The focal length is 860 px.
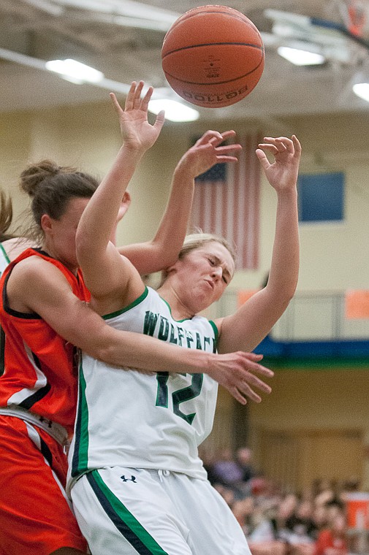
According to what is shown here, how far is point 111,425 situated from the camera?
2832mm

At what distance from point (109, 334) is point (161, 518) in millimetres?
616

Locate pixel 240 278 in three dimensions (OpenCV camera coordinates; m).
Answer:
(1.28, 0.02, 19.55)

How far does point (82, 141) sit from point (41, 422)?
50.9ft

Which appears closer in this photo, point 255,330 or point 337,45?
point 255,330

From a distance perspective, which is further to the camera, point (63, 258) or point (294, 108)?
point (294, 108)

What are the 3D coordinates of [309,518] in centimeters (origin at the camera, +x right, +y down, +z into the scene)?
(168, 323, 1153)

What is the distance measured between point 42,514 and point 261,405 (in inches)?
679

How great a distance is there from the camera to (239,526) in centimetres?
308

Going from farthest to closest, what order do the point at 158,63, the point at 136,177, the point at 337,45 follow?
the point at 136,177 → the point at 158,63 → the point at 337,45

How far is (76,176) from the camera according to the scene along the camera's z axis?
3.08 meters

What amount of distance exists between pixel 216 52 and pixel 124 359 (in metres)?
1.36

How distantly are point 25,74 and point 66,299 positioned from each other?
46.6 feet

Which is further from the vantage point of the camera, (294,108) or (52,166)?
(294,108)

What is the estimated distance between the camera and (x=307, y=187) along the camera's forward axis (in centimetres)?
1936

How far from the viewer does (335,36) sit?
12.4 meters

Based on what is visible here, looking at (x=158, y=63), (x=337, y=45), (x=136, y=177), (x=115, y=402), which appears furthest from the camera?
(x=136, y=177)

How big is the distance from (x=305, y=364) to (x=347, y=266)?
8.35 ft

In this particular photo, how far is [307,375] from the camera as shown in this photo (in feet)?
64.2

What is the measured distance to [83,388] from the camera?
9.57 ft

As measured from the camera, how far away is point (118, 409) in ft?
9.36

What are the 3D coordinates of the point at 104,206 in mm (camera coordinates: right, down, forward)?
(-251, -224, 2705)

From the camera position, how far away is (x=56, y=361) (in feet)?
9.79
